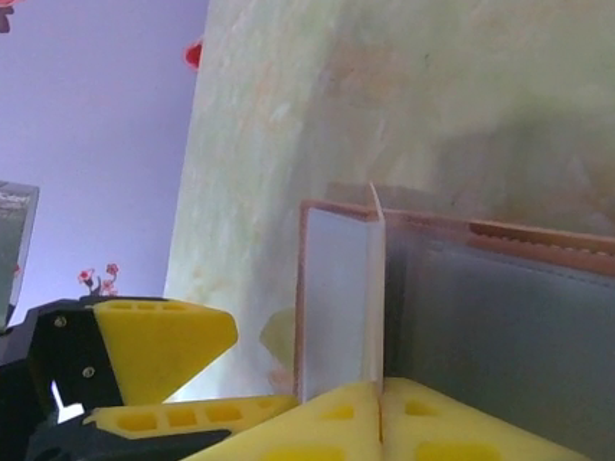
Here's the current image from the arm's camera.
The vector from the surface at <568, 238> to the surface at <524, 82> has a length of 38 mm.
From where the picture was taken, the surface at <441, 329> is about 125 mm away.
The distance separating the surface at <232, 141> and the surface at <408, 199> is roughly 229 mm.
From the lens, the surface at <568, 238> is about 90 mm away.
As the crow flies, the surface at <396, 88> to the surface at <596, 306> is 98 mm.
